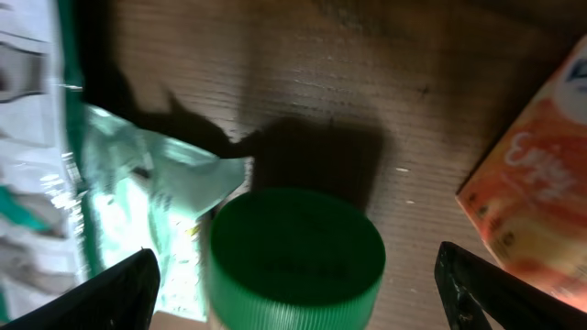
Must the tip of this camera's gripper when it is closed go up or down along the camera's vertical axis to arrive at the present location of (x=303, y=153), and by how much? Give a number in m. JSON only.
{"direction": "up", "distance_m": 0.039}

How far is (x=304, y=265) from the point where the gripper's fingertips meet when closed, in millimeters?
5

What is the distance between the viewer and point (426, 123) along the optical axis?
12.1cm

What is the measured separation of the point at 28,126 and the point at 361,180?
133mm

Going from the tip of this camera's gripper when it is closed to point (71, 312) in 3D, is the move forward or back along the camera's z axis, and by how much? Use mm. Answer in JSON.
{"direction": "back", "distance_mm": 34}

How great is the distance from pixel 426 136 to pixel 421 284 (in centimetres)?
8.7

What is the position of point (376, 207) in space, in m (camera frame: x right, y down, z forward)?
(0.041, 0.021, 0.142)

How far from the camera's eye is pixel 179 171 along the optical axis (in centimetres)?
12.1

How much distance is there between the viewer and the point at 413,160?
0.129 metres

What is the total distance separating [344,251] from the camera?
0.104 m

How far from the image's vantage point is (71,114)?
108 mm

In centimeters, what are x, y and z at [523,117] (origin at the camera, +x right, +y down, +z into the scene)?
(8.6, -1.7, 10.9)

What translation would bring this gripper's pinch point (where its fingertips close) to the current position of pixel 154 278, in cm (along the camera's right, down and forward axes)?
(-4.4, 0.2, 0.1)

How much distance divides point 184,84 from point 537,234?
13.7cm

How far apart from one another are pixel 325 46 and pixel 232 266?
8.5 centimetres

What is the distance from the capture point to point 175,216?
0.386 feet

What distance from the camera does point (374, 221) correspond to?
0.146 meters

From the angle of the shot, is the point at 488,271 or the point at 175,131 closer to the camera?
the point at 488,271

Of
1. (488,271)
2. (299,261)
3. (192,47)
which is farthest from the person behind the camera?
(192,47)

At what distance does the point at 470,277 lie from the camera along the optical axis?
0.254ft

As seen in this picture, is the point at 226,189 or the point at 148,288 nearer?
the point at 148,288

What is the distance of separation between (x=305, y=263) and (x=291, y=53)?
0.078m

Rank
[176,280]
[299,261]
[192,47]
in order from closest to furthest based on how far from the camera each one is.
[299,261] < [192,47] < [176,280]

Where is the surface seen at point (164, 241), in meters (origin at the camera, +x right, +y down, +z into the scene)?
(-0.054, 0.034, 0.128)

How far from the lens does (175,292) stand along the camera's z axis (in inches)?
5.85

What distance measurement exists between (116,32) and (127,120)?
0.125 ft
